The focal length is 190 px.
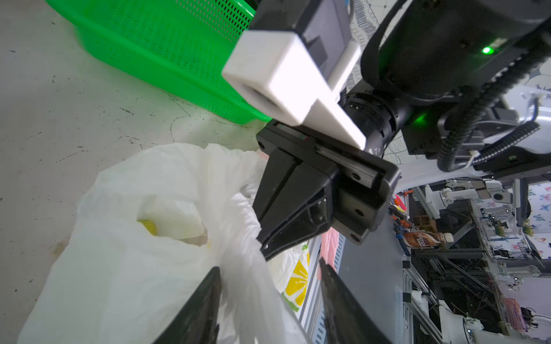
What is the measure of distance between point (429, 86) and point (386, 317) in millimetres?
747

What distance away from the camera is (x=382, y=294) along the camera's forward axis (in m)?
0.64

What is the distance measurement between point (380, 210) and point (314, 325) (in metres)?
0.43

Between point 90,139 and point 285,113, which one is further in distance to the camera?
point 90,139

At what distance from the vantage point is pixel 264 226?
0.12 metres

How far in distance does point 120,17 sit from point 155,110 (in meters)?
0.17

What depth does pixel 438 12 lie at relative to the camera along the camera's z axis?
10.1 centimetres

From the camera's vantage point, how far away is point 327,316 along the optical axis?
8.6cm

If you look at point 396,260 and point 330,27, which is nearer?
point 330,27

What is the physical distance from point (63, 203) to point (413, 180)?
0.61 m

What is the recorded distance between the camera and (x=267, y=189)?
0.13 metres

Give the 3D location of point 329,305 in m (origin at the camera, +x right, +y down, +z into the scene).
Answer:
(0.025, 0.055, 0.082)

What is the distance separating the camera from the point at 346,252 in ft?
1.91

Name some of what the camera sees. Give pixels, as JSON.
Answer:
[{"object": "twisted handle strand", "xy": [247, 283]}]

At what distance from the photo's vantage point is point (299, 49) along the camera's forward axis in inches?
2.44

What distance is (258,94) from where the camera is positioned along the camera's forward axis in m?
0.08

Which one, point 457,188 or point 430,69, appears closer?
point 430,69

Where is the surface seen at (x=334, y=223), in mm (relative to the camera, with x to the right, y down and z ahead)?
(49, 41, 151)
